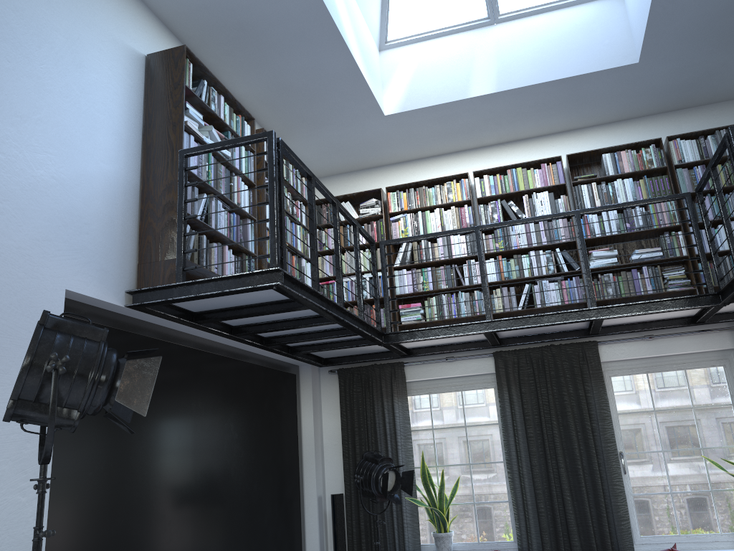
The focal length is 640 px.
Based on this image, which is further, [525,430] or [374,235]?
[374,235]

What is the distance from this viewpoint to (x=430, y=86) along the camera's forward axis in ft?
19.2

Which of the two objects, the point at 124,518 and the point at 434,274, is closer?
the point at 124,518

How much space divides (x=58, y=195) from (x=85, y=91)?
2.27ft

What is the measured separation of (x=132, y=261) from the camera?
3.72 metres

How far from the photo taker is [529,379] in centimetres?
582

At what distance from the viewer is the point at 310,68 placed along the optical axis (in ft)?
16.8

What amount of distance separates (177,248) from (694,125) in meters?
5.06

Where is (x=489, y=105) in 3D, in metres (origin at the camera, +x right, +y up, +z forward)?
(1.14, 1.33, 5.87)

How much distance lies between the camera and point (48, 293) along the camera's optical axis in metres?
3.04

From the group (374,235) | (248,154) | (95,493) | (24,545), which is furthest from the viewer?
(374,235)

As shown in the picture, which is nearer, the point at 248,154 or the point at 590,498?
the point at 248,154

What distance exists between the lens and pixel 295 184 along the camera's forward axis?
5838 millimetres

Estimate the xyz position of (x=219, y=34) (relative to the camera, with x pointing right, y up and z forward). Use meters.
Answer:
(-1.08, 1.57, 4.64)

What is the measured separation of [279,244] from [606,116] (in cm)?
414

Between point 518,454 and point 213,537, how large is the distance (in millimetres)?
2732

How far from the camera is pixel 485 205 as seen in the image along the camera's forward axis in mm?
6206

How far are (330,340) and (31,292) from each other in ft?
9.52

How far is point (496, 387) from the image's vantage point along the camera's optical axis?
6.07 meters

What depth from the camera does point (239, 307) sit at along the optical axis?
407cm

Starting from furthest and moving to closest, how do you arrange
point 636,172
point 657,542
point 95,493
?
point 636,172, point 657,542, point 95,493

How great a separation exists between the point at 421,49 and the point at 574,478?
4.11m

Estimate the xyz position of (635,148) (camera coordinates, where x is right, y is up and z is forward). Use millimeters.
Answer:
(2558, 970, 6052)
